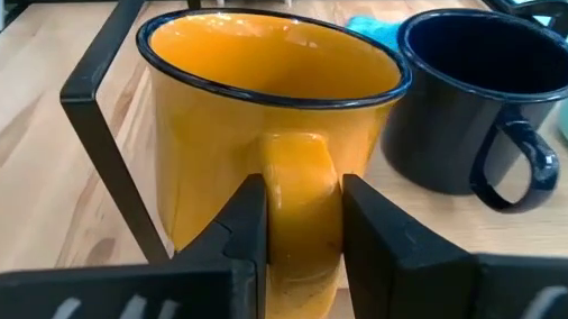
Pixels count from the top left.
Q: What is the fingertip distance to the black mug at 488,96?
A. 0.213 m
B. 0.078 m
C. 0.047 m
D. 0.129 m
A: D.
